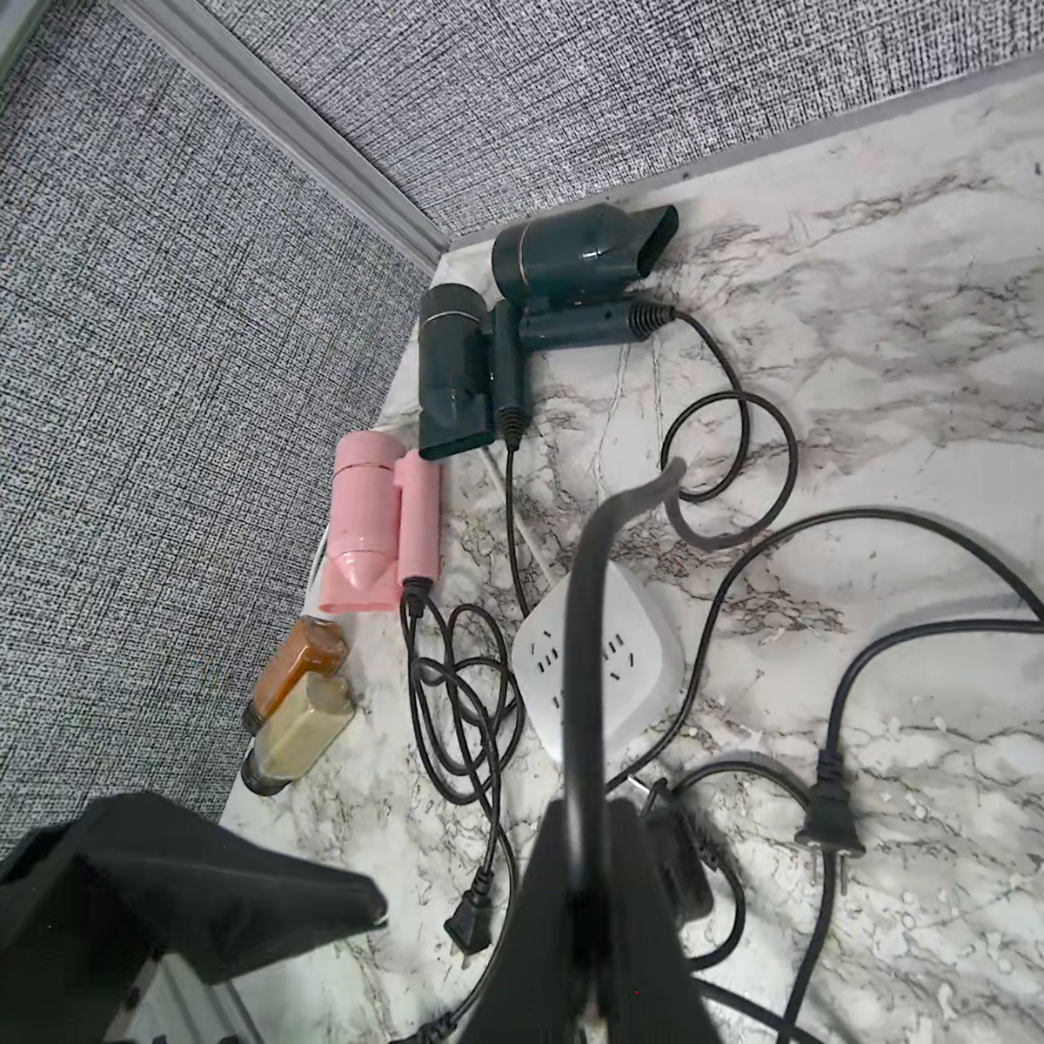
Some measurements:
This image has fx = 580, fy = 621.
- Cutting a taut straight cable from the camera to each object, which object, the pink blow dryer or the white power strip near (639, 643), gets the longer cable?
A) the pink blow dryer
B) the white power strip
- A
- Applying a synthetic depth-of-field filter focused right near the lens, which would lose more detail, the pink blow dryer or the black plug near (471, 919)?
A) the pink blow dryer
B) the black plug
- A
- If someone pokes the left side of the white power strip from the camera's perspective, does it slide closer or farther with respect to the pink blow dryer?
A) closer
B) farther
- B
- To shift a zoomed-in viewing window from the black plug over to the white power strip, would the window move right or left?
A) right
B) left
- A
